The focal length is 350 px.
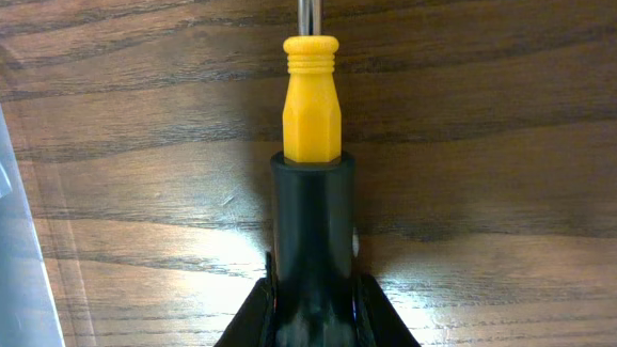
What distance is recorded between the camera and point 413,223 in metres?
0.087

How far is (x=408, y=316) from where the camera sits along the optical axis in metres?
0.096

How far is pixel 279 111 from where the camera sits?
0.082 meters

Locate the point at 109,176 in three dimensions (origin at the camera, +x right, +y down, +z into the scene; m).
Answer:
(-0.054, 0.001, 0.094)

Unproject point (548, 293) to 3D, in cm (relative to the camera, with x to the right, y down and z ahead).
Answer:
(6.3, 3.1, 8.9)

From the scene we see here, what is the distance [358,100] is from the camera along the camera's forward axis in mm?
79

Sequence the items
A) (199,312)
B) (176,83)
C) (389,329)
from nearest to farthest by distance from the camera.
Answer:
(389,329), (176,83), (199,312)

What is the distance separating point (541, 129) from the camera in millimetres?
76

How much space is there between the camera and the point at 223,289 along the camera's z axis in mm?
101

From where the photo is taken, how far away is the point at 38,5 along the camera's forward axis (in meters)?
0.081

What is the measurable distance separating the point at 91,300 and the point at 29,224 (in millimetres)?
30

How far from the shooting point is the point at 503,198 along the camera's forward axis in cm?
8.2

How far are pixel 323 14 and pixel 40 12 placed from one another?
67 mm

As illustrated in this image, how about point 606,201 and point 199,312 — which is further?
point 199,312

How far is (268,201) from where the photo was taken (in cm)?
9.0

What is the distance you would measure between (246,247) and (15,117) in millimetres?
70

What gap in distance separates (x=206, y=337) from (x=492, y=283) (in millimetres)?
86

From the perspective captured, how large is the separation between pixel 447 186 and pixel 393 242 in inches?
0.79

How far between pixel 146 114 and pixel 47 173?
1.45 inches

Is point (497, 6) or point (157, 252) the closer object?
point (497, 6)

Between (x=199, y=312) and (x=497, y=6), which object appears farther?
(x=199, y=312)

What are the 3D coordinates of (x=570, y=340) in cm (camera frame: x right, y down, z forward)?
(7.2, 4.6, 9.3)

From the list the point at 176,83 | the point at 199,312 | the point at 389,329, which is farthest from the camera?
the point at 199,312
